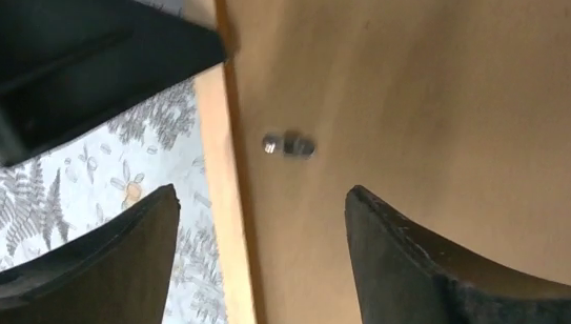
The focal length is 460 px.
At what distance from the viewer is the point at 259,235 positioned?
0.670 ft

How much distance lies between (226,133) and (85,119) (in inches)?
2.27

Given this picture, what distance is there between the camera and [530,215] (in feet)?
0.505

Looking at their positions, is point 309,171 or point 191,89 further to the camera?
point 191,89

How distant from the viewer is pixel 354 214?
0.437 ft

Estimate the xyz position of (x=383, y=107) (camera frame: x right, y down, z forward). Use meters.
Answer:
(0.035, -0.020, 0.164)

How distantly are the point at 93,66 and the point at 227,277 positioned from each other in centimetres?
11.3

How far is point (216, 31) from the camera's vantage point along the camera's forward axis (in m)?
0.167

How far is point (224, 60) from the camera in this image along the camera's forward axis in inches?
6.77

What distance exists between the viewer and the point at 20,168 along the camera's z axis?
0.277 m

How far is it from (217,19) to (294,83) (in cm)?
3.9

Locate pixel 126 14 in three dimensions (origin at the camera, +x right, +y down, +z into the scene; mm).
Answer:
(-55, -51, 152)

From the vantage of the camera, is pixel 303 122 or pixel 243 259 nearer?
pixel 303 122

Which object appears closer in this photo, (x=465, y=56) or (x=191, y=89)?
(x=465, y=56)

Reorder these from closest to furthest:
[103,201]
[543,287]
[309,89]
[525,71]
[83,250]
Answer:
[543,287] < [83,250] < [525,71] < [309,89] < [103,201]

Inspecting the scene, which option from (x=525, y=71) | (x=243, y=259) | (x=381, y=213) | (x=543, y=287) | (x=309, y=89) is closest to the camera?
(x=543, y=287)

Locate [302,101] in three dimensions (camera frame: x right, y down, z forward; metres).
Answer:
(0.006, -0.024, 0.176)

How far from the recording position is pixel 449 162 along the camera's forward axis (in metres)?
0.160

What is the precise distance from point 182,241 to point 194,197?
0.027 metres

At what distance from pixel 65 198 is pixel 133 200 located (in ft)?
0.180

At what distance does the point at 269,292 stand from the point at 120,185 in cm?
10.0

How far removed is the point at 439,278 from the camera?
7.5cm

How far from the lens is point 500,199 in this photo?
157 mm
